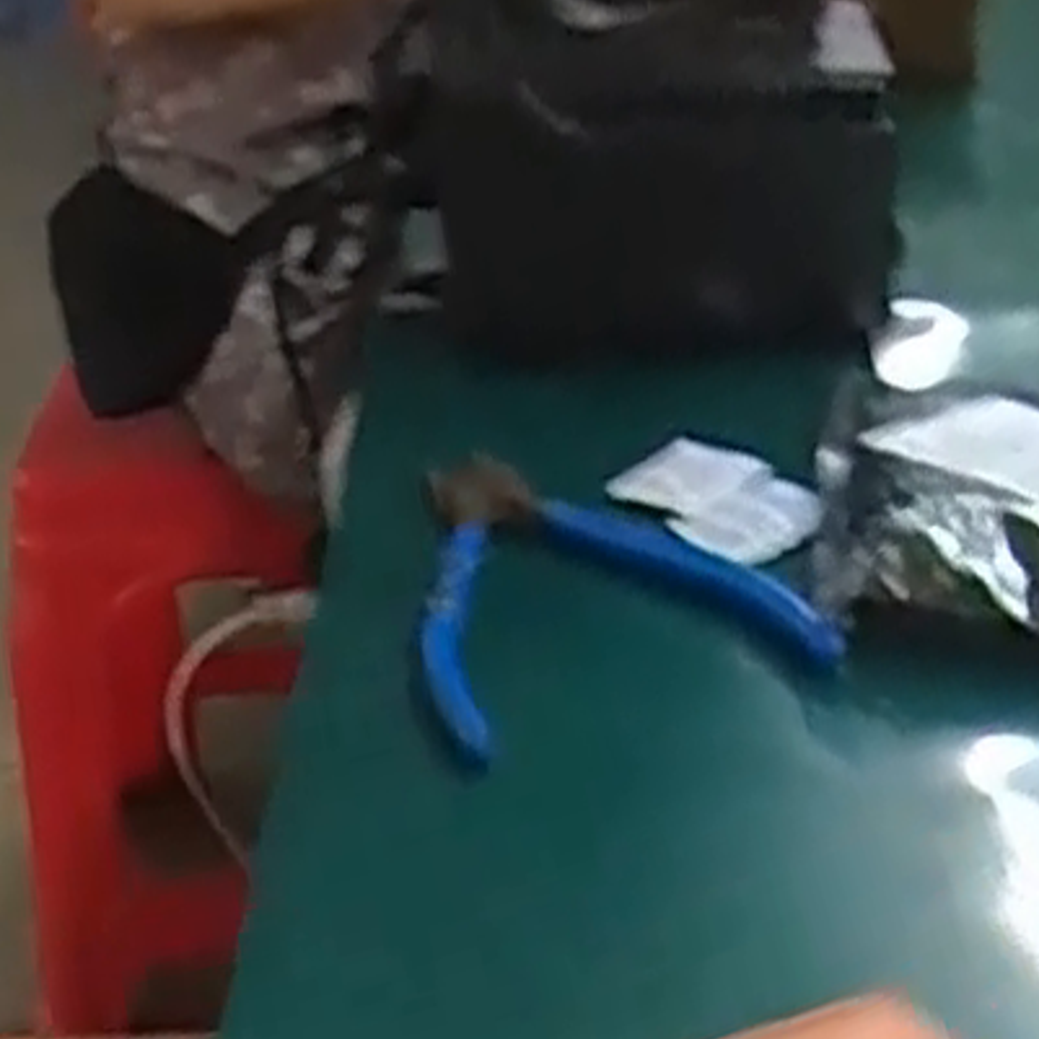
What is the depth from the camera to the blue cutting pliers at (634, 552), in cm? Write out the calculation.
Opposite edges: (416, 638), (845, 638)
Real size parallel to the image plane ≈ 11.3 cm
Size in the image = 845 - 416 = 429 px
Focal length ≈ 1910 px
Depth = focal length × real size / size in the image = 1910 × 11.3 / 429 = 50.3 cm
